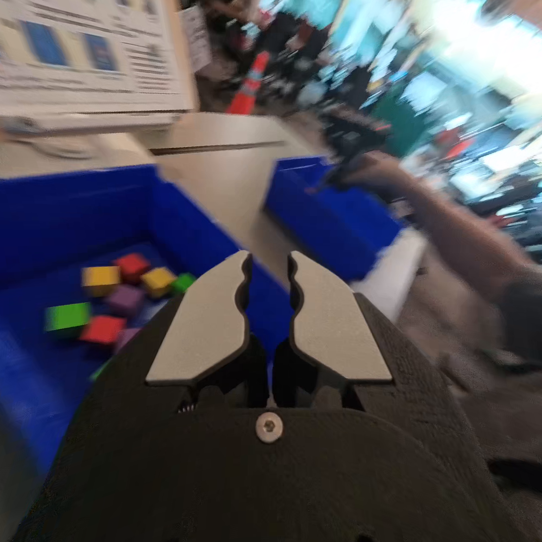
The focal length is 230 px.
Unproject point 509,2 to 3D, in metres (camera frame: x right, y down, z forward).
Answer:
(3.835, -4.317, 3.662)

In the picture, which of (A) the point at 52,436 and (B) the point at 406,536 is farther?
(A) the point at 52,436

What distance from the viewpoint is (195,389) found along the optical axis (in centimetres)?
6.2

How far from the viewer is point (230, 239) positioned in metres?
0.28

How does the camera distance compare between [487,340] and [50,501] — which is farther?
[487,340]

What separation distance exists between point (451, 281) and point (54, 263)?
3068mm

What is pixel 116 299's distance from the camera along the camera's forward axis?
9.83 inches

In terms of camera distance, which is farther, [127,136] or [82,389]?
[127,136]

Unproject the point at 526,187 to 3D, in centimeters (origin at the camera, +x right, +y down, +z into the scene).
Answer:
(170.6, -55.5, 151.8)

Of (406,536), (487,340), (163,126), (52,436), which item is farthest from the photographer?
(487,340)

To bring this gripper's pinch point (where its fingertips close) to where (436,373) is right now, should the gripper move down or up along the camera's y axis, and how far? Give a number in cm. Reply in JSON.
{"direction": "down", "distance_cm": 3.8}

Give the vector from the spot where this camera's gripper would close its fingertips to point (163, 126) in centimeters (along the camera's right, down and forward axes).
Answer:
(-17.1, -21.9, 21.7)

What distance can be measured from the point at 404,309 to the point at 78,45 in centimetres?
202.6

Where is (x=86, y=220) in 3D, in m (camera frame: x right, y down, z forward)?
(-0.220, -0.060, 0.271)

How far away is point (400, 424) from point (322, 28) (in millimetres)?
4142

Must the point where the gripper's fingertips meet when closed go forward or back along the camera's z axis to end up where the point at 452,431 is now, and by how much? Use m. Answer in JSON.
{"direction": "back", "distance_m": 0.092}

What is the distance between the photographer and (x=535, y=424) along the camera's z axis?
267 mm

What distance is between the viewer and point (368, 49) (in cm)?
436.2

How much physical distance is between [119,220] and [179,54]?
0.962 feet

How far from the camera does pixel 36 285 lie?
24.9 centimetres

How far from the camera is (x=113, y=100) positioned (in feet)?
0.99

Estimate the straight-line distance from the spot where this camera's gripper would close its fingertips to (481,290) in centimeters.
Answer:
47.4

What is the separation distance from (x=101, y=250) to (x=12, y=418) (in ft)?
0.62

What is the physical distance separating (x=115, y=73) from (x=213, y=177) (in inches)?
9.04

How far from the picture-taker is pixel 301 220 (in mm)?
481

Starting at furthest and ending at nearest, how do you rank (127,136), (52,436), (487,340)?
(487,340), (127,136), (52,436)

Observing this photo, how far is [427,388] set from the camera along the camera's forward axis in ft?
0.20
